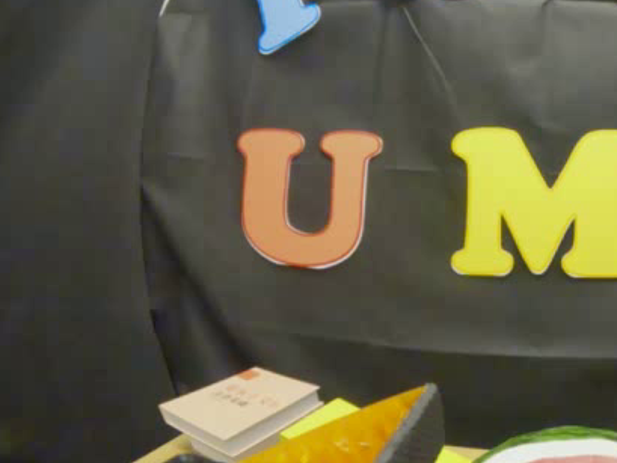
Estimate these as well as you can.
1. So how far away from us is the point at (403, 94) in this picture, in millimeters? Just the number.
940
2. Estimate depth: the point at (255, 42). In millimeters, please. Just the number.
1139
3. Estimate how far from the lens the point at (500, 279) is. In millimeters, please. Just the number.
850
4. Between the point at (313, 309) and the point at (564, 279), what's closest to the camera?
point at (564, 279)
